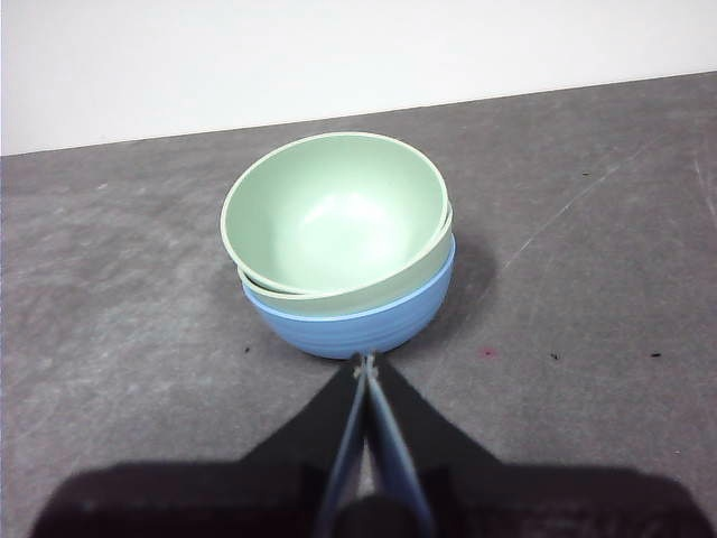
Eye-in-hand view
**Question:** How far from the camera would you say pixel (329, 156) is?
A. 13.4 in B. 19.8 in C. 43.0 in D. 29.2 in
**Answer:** A. 13.4 in

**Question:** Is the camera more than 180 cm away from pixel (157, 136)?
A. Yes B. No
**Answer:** B. No

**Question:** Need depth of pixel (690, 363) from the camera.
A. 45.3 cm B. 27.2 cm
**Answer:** B. 27.2 cm

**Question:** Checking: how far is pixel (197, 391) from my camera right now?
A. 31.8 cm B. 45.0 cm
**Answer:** A. 31.8 cm

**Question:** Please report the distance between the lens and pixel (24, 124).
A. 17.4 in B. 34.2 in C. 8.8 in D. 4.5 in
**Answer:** B. 34.2 in

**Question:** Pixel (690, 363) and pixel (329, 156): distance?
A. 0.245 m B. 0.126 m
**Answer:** A. 0.245 m

